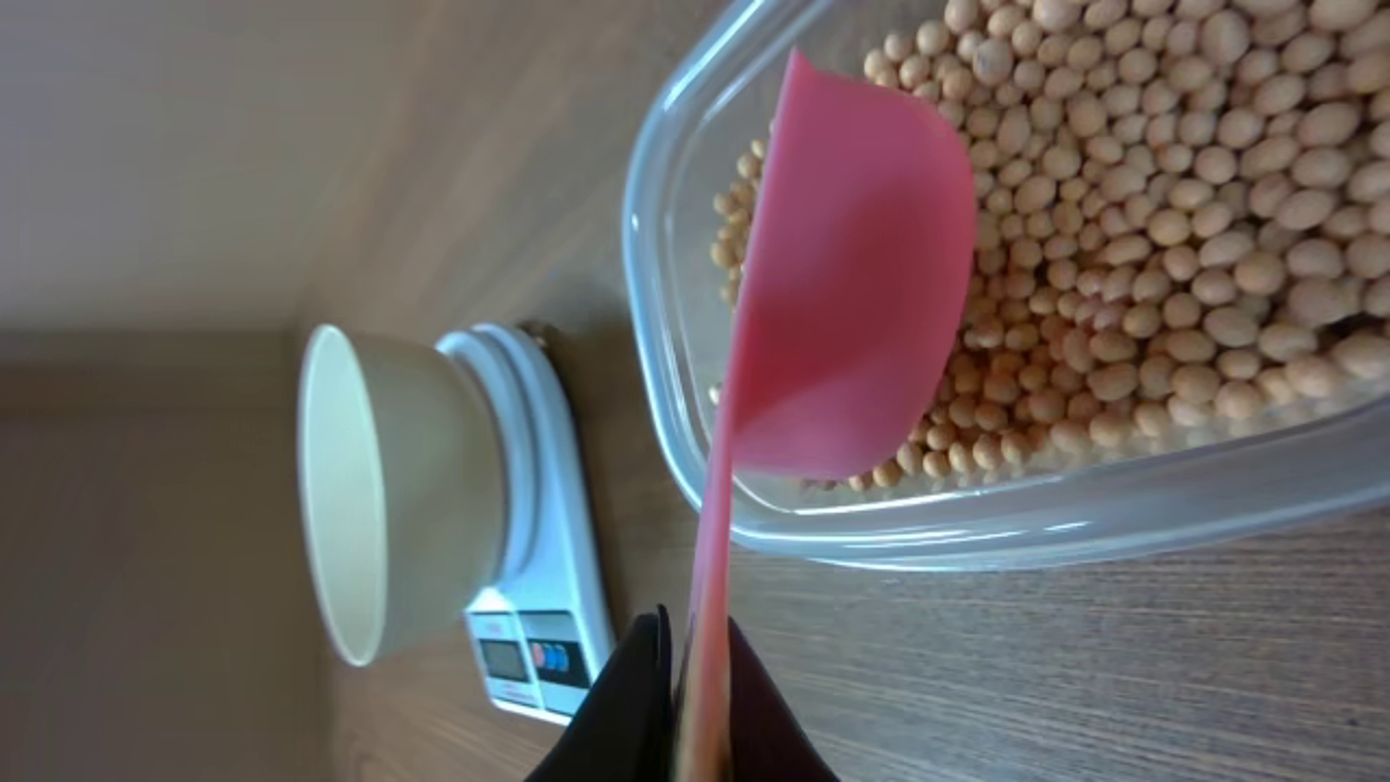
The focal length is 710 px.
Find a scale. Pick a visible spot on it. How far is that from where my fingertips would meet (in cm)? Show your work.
Where the fingertips would meet: pixel (686, 648), depth ≈ 9.5 cm
Scale: pixel (537, 615), depth ≈ 36.1 cm
Ahead = object depth - fingertip depth = 36.1 - 9.5 = 26.6 cm
Right of the fingertips ≈ -7.7 cm
Down from the fingertips ≈ 8.1 cm
Total distance = √(ahead² + right² + down²) = √(26.6² + (-7.7)² + 8.1²) = 28.9 cm
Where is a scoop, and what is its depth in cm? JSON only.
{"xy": [856, 268], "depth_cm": 10.7}
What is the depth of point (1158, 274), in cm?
12.1
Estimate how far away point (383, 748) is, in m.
0.715
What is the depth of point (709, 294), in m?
0.184
